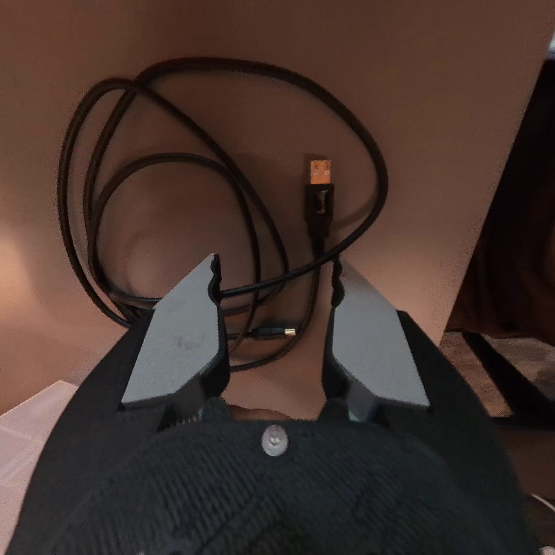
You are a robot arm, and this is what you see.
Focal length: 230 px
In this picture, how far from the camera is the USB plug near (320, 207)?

5.5 inches

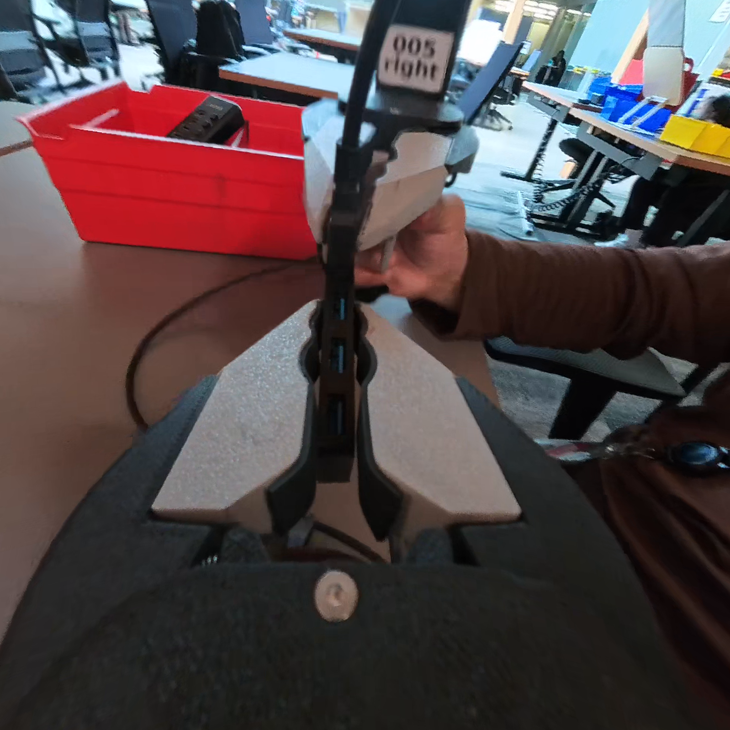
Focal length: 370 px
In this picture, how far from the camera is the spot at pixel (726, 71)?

162.7 inches

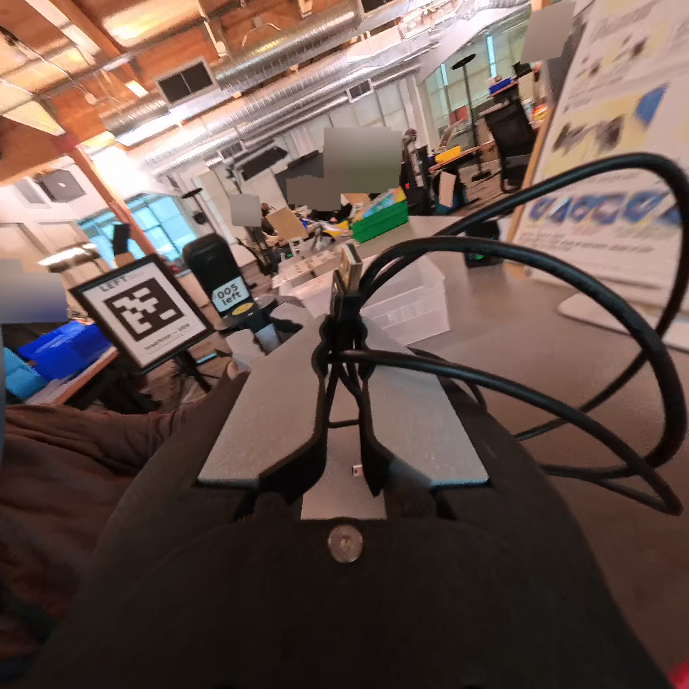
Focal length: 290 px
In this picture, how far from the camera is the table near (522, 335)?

16.9 inches

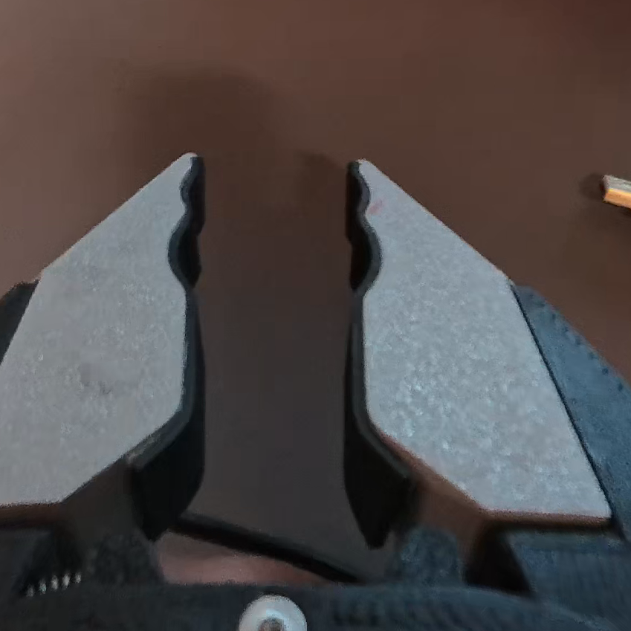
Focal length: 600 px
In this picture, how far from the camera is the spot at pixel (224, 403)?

6.7 inches

